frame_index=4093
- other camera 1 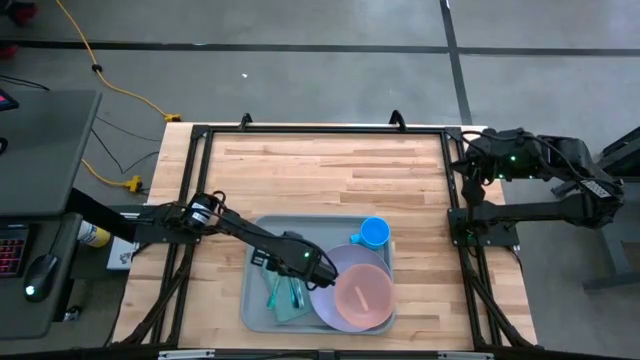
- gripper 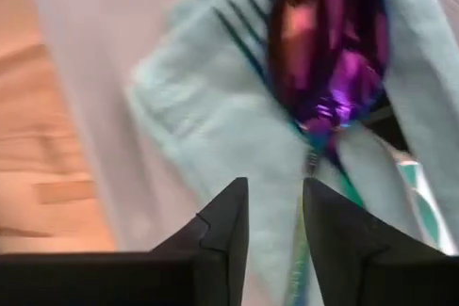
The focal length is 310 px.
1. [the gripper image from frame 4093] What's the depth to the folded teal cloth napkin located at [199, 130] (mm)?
145mm
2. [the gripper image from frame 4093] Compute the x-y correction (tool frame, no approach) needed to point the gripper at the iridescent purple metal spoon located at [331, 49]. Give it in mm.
right: 19mm, up: 49mm
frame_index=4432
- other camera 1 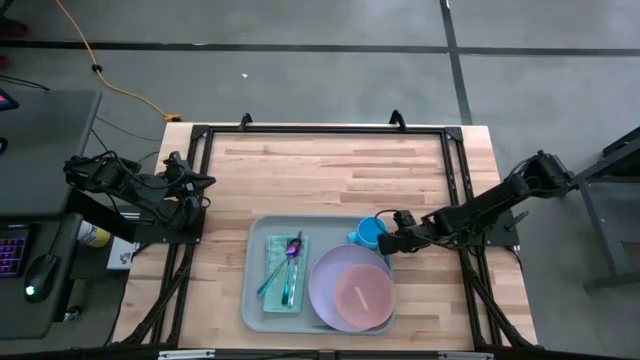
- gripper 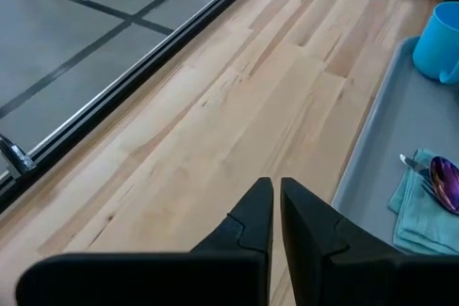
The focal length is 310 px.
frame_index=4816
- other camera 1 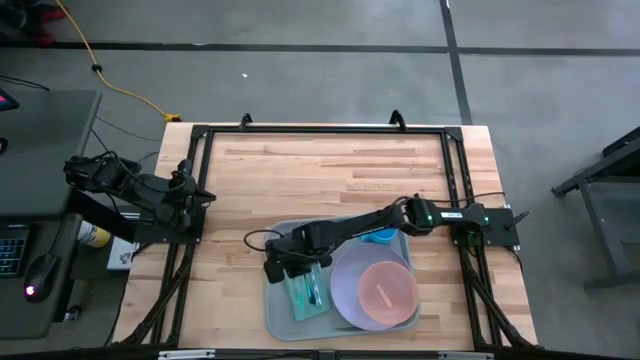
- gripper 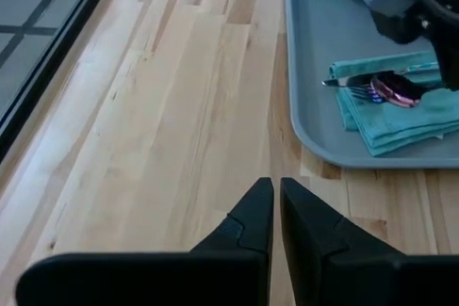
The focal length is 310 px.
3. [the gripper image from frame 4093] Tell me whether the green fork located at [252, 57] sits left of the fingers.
yes
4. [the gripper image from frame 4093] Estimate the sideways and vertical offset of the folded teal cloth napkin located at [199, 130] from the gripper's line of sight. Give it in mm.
left: 35mm, up: 11mm
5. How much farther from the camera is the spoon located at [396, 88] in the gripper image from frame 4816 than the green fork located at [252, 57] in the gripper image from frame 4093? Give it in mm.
233mm
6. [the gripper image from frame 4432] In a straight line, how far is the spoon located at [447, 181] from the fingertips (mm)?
318mm
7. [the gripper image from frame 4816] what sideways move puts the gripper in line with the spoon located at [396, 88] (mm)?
right: 161mm
